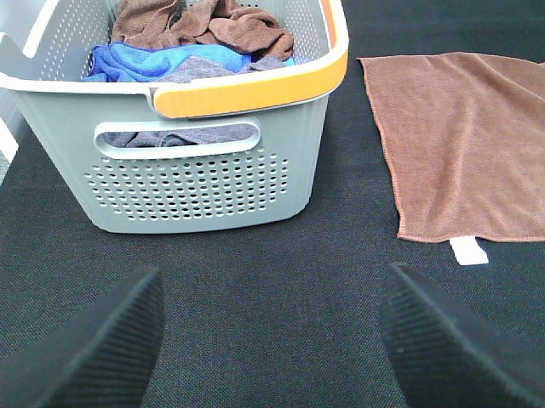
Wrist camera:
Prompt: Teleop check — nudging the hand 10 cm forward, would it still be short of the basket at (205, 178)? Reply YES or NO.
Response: YES

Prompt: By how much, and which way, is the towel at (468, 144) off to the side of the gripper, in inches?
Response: Right by 9.2 in

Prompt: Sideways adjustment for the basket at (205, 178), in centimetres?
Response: Left by 5.0 cm

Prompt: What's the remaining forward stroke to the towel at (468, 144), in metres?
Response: 0.369 m

